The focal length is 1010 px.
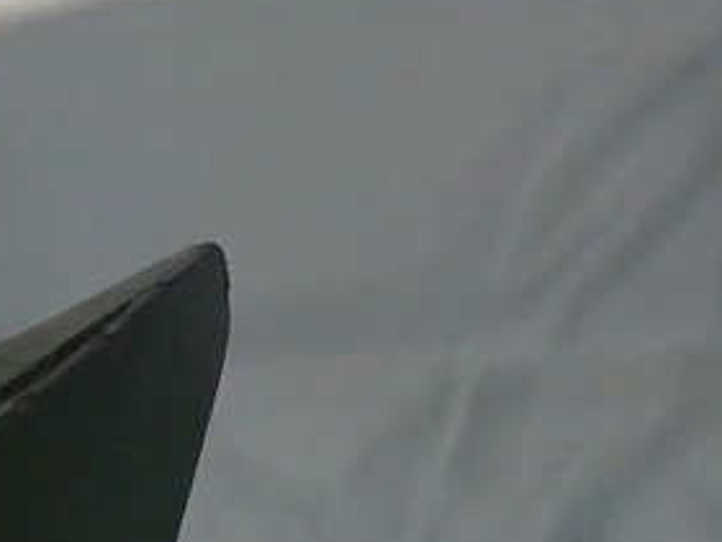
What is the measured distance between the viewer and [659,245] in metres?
0.255

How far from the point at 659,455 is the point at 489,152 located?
0.095 m

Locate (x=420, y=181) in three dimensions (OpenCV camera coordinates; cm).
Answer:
(1.7, -2.5, 28.1)

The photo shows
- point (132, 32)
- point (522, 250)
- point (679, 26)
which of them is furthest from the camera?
point (132, 32)

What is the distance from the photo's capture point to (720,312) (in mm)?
253

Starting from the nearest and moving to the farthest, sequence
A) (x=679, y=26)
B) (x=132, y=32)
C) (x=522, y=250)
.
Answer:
(x=679, y=26) → (x=522, y=250) → (x=132, y=32)

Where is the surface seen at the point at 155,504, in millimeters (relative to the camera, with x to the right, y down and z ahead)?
(-24, 27, 130)

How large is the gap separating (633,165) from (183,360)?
0.495 ft

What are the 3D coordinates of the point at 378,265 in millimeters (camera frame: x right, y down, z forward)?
(6, -2, 297)

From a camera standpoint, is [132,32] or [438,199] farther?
[132,32]

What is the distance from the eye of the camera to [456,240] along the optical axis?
0.926ft

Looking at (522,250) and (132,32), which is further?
(132,32)

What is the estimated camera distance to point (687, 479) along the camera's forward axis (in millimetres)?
274

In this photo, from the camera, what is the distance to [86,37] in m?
0.318

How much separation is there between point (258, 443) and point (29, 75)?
137 mm

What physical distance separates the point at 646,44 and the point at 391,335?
115 millimetres

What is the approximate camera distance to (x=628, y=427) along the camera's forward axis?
27.7 cm

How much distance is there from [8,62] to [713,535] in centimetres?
25.7

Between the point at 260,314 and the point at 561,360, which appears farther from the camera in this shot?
the point at 260,314

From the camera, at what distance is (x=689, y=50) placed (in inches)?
9.23

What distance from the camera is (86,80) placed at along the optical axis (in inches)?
12.74

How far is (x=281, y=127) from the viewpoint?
11.67 inches

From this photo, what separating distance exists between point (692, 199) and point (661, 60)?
0.119 feet
